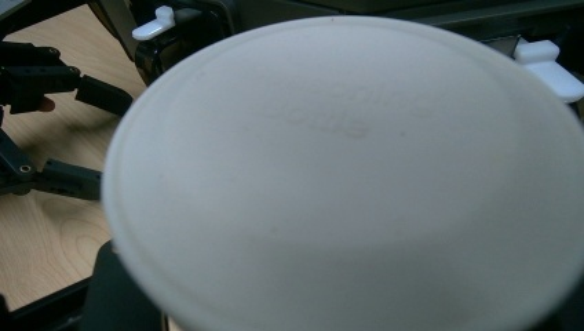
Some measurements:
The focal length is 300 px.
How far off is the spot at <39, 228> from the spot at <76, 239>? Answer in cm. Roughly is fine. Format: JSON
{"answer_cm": 2}

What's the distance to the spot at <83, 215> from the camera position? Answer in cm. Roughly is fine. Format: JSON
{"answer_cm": 14}

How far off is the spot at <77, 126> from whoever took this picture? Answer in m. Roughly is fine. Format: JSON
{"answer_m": 0.18}

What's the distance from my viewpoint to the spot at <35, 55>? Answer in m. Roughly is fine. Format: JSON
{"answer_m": 0.15}

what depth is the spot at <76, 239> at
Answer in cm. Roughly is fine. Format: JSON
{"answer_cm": 13}

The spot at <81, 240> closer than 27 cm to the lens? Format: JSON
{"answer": true}

